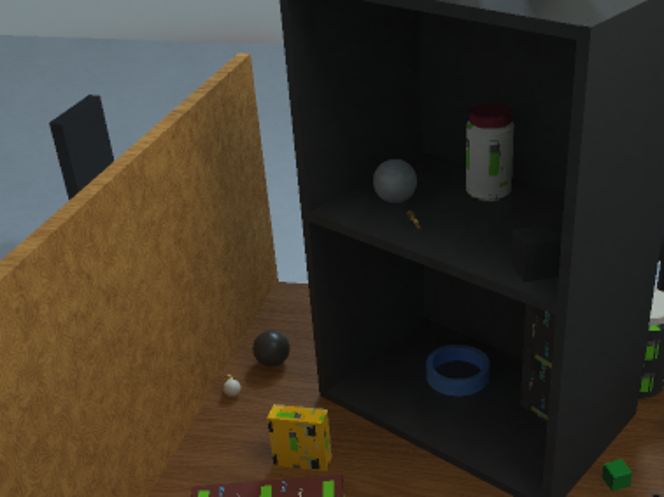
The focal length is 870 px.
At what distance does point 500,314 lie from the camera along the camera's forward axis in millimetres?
1297

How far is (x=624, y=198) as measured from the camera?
92.2cm

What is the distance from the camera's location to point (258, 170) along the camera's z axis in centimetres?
145.6

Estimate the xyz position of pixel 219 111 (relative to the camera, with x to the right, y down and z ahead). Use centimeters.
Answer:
(-15.8, -19.8, 128.6)

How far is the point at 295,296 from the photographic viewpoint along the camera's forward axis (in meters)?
1.530

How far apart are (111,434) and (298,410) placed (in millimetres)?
234

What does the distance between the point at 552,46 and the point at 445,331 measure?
510 mm

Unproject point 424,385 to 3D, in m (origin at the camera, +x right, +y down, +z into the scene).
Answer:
(0.138, 0.202, 1.266)

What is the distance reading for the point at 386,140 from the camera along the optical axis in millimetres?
1205

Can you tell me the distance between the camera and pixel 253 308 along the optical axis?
1.473 meters

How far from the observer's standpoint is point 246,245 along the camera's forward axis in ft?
4.668

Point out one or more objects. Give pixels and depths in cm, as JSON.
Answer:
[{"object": "ball", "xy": [395, 181], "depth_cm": 109.8}]

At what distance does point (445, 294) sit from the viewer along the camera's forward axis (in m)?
1.362
